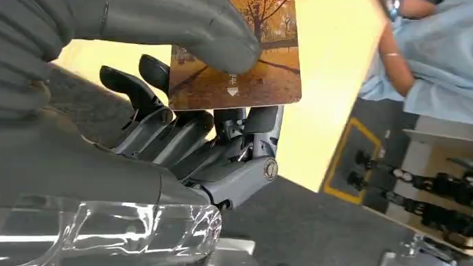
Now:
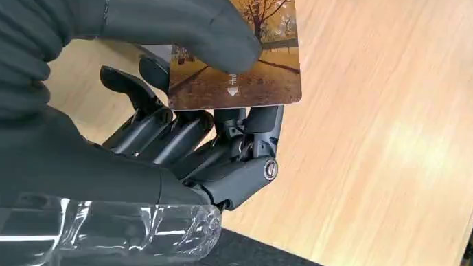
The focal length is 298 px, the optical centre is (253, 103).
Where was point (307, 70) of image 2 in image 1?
hidden
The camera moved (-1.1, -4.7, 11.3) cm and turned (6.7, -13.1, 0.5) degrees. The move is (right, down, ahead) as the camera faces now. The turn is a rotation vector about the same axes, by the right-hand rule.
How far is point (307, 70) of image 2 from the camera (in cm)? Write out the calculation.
Same point in image 1: hidden, so can't triangulate
Estimated depth ~ 28.5 cm
